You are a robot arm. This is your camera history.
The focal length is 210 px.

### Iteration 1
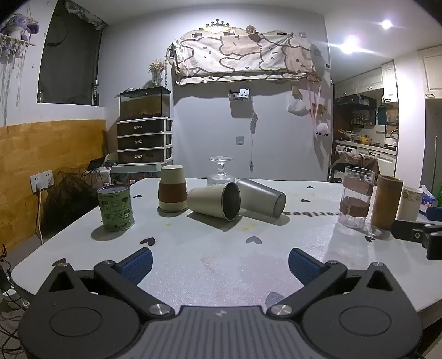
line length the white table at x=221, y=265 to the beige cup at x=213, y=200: 6.2 inches
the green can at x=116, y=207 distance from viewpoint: 14.6 inches

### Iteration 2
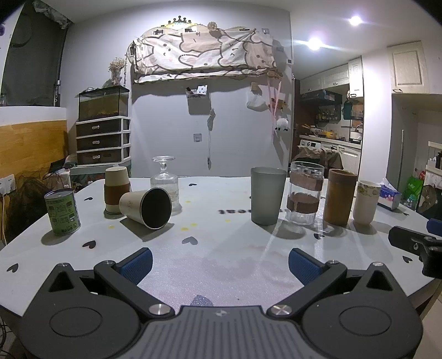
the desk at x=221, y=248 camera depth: 13.3 inches
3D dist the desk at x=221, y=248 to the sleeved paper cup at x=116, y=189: 11.1 inches
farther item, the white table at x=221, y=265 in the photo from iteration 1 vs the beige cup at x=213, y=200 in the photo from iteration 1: the beige cup
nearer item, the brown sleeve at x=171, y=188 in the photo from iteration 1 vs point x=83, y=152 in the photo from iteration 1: the brown sleeve at x=171, y=188 in the photo from iteration 1
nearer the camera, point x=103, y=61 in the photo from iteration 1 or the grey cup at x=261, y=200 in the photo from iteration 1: the grey cup at x=261, y=200 in the photo from iteration 1
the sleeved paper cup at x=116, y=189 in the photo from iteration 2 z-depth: 17.2 inches
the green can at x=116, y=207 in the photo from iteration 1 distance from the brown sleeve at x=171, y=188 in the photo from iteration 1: 5.7 inches
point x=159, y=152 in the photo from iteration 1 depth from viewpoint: 45.9 inches
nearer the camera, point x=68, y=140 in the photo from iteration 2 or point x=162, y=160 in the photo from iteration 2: point x=162, y=160 in the photo from iteration 2
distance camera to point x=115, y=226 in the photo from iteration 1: 14.9 inches
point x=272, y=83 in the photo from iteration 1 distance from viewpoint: 46.2 inches
